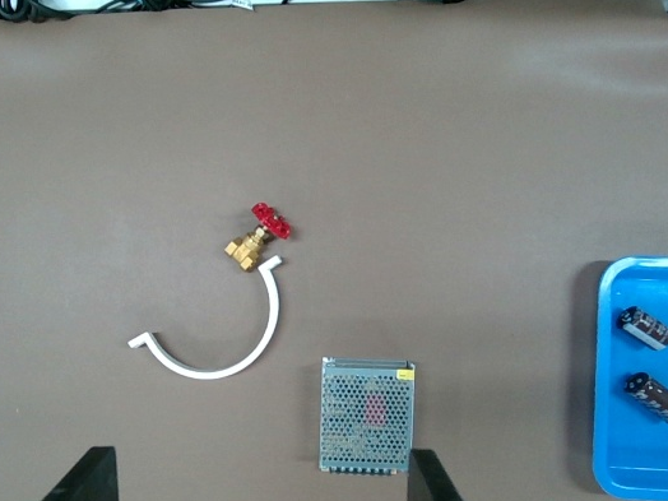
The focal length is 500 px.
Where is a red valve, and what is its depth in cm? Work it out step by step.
Location: (273, 222)
Edge pixels: (256, 205), (287, 236)
Size in pixels = sqrt((287 - 256)**2 + (236 - 205)**2) = 44 px
Real size ~ 4.9 cm
Depth = focal length * real size / size in pixels = 500 * 4.9 / 44 = 55.7 cm
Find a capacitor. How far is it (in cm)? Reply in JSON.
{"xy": [636, 321], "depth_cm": 52.6}
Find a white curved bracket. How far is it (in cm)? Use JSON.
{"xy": [145, 339], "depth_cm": 56.2}
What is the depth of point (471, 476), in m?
0.566
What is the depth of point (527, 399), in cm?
56.5
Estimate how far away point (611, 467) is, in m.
0.549
